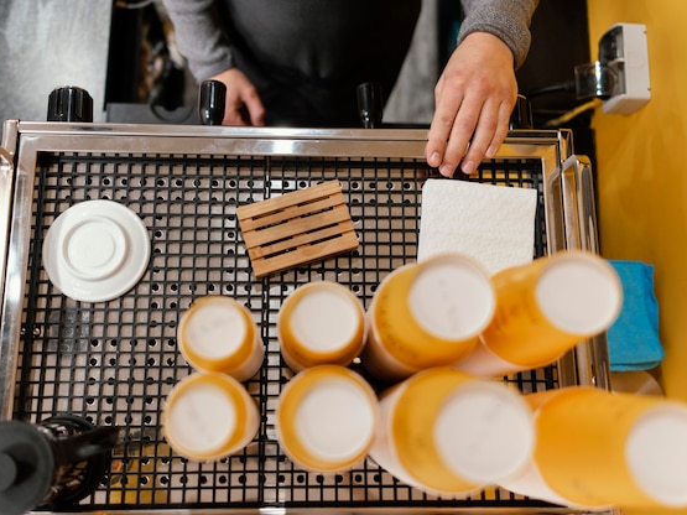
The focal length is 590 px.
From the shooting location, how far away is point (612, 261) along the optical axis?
122 cm

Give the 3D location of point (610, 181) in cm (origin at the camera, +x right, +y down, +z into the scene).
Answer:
(69, -20, 151)

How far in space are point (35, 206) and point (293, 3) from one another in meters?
0.71

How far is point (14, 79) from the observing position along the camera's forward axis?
4.47 feet

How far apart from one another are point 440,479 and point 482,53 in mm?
745

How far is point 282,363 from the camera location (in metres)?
0.89

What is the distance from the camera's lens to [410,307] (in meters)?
0.60

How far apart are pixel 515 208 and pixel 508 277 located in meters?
0.35

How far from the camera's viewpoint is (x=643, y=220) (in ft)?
4.50

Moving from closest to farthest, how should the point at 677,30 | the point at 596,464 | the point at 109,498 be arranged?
the point at 596,464 < the point at 109,498 < the point at 677,30

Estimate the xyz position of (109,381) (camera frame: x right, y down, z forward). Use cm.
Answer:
(-35, 19, 89)

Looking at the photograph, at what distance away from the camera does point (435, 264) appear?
2.00 ft

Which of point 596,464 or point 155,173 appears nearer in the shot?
point 596,464

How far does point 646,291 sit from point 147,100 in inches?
64.5

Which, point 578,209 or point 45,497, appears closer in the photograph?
point 45,497

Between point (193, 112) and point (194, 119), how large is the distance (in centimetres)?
3

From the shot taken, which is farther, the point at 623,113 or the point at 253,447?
the point at 623,113

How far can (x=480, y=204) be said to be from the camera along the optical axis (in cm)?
97

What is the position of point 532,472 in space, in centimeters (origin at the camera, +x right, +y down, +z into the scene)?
(20, 23, 62)

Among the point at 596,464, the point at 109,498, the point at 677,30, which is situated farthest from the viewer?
the point at 677,30

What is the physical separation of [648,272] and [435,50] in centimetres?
132

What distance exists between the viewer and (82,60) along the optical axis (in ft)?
4.51

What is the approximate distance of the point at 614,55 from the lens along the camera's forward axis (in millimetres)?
1371
